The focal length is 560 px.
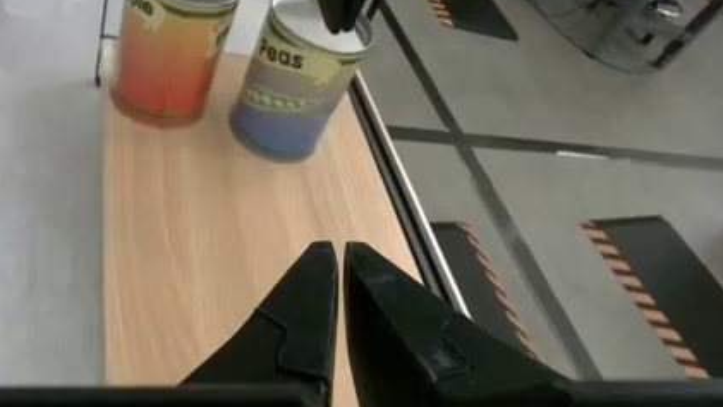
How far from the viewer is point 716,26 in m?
4.273

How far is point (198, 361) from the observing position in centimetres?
27.9

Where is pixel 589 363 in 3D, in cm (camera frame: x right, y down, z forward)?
(62.5, 44.1, 165.3)

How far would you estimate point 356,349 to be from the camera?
0.093 m

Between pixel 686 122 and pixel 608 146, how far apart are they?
77.5cm

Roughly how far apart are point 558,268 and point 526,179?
1.282ft

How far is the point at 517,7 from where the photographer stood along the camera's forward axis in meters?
3.229

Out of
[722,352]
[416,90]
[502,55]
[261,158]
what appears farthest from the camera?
[502,55]

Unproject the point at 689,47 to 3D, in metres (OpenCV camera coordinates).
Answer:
(2.085, -1.006, 3.796)

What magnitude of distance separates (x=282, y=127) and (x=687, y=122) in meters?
3.189

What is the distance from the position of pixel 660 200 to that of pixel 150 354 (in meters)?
2.515

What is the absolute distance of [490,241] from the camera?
71.07 inches

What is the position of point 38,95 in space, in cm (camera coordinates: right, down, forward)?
(-24.0, -8.0, 38.9)

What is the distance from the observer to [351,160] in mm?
418

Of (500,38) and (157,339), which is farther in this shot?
(500,38)

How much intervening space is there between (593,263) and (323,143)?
174.3 centimetres

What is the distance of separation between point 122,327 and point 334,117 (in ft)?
0.761

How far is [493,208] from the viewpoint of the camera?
192.8 centimetres

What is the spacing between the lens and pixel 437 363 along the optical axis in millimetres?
65

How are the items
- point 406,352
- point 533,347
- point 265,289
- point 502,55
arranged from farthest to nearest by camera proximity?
point 502,55, point 533,347, point 265,289, point 406,352

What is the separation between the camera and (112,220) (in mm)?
307

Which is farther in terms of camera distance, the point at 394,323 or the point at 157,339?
the point at 157,339

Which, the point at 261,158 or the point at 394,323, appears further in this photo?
the point at 261,158
